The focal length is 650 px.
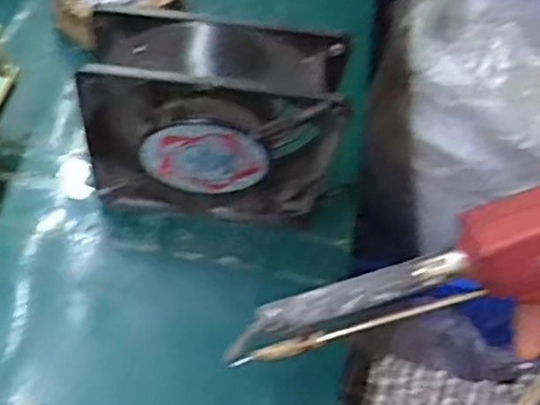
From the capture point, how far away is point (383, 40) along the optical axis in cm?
83.1

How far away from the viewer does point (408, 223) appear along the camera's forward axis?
0.981m

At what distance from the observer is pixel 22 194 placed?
35.9 cm

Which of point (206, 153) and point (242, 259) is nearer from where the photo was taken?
point (206, 153)

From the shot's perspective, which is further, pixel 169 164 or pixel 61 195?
pixel 61 195

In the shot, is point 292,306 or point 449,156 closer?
point 292,306

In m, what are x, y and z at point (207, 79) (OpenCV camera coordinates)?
(-0.026, -0.051, 0.269)

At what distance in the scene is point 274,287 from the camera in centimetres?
36.0

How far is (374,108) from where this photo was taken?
3.016 ft

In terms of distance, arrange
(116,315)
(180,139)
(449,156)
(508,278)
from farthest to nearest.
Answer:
(449,156) > (116,315) > (180,139) > (508,278)

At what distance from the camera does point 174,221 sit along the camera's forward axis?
0.365 m

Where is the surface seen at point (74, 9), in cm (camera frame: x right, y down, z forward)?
(-11.8, -11.7, 37.8)

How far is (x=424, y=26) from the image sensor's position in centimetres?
99.8

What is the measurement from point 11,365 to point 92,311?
0.157ft

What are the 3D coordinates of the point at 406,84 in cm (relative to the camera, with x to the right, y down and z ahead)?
(17.1, -15.2, 86.7)

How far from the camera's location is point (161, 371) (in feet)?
1.082

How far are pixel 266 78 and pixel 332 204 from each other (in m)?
0.124

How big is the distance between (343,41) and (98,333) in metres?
0.188

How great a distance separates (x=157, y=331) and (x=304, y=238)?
0.323 ft

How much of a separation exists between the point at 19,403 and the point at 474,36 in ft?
2.809

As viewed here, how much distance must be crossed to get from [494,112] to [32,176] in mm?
616

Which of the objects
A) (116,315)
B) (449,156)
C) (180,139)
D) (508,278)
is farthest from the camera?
(449,156)

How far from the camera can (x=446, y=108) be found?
85.2cm
